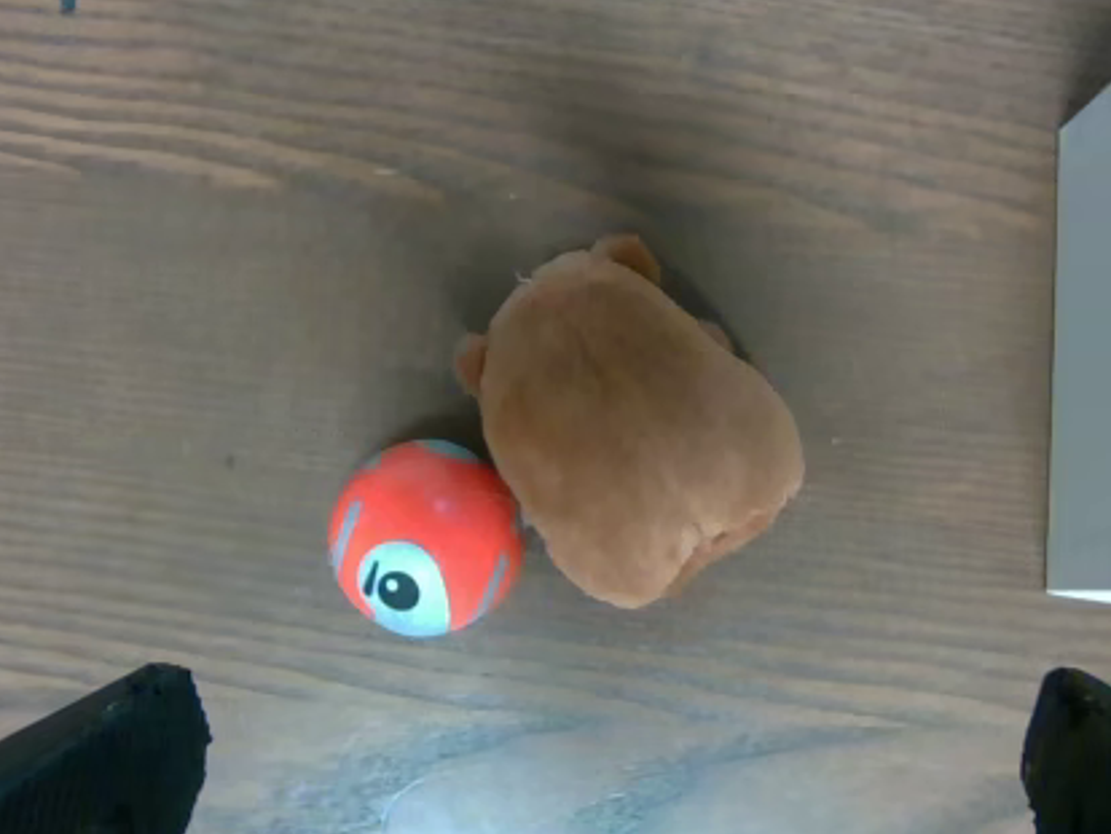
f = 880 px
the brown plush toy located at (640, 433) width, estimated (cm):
7
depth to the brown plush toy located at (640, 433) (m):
0.23
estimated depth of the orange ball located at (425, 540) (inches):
10
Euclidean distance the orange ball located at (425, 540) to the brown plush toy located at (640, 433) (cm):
7
